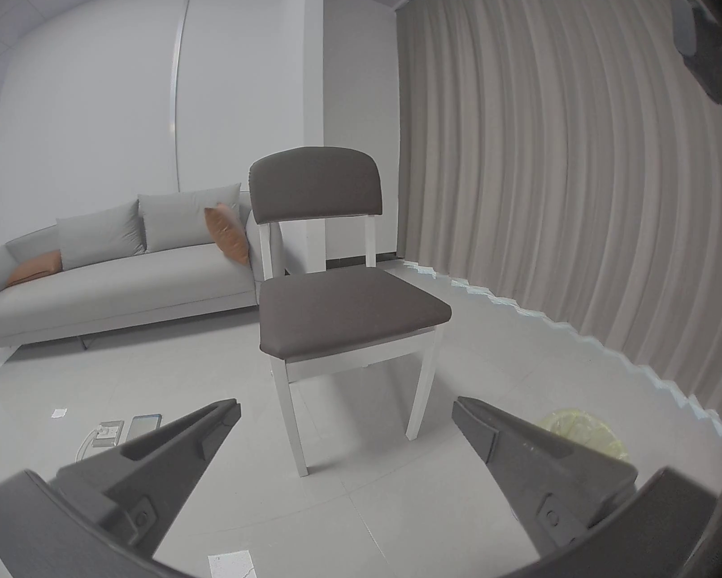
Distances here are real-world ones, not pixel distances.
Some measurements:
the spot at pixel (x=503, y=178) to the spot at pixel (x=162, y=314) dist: 2261mm.
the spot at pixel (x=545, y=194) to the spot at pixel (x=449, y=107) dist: 1043mm.
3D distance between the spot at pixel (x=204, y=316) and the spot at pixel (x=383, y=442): 1249mm.
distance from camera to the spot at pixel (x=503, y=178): 1430mm.
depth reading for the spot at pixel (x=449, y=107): 1534mm.
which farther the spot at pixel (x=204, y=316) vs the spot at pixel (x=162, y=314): The spot at pixel (x=204, y=316).
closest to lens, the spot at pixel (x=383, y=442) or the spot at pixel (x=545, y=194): The spot at pixel (x=383, y=442).
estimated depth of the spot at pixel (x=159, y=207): 1097mm.
